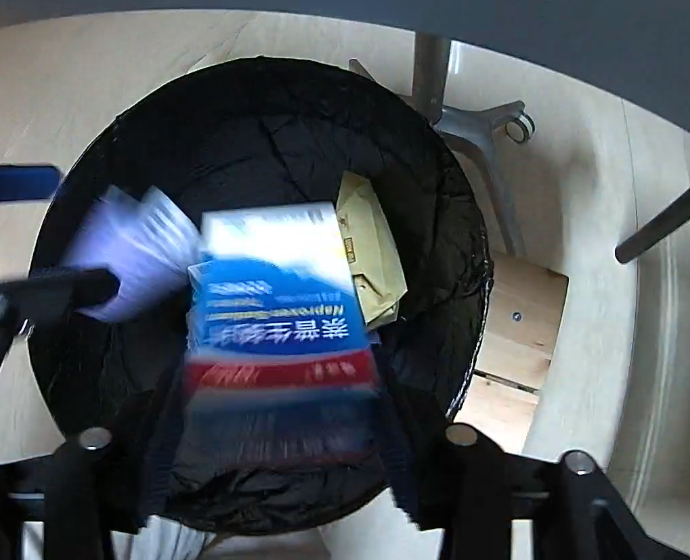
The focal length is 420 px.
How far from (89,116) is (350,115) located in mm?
1099

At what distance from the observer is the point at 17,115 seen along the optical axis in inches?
39.07

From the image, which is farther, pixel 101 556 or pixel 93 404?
pixel 93 404

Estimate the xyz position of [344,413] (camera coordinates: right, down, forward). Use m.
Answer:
(0.000, 0.031, 0.094)

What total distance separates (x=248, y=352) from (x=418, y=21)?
0.265 feet

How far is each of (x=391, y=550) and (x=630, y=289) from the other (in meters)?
0.72

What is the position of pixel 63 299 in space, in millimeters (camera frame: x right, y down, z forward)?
(-82, 7, 103)

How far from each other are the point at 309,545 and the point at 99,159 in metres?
0.40

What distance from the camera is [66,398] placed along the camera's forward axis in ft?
0.54

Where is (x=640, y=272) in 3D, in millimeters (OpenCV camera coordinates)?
(670, -7, 767)

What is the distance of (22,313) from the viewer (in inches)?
3.60

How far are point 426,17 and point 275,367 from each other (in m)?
0.08

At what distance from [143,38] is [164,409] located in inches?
52.30

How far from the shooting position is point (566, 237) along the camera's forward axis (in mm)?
802

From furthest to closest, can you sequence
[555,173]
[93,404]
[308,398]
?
[555,173] > [93,404] > [308,398]

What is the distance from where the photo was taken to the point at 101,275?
0.12 m

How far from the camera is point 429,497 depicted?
6.7 cm

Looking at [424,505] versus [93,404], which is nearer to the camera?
[424,505]

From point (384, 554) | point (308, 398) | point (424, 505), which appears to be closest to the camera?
point (424, 505)

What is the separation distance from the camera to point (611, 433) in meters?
0.69

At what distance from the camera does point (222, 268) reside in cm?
11.0

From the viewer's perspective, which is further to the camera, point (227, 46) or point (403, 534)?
point (227, 46)

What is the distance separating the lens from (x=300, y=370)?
3.68 inches
